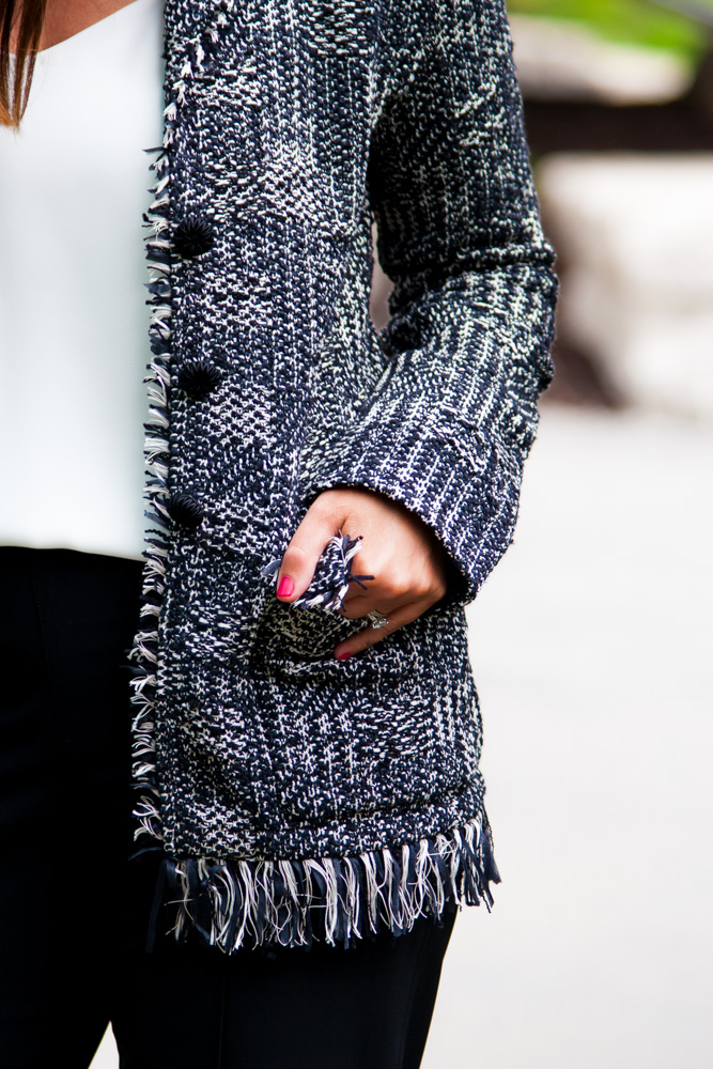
[request] Planning a pinch grasp: is the jacket cuff at pixel column 433, row 487 narrower than the 0.06 m finger gap? Write 1 for yes and 0 for no.
[reply] 0
[request] what is distance of the jacket cuff at pixel column 433, row 487 to the camera
Roughly is fine.
[reply] It's roughly 1.2 m from the lens.
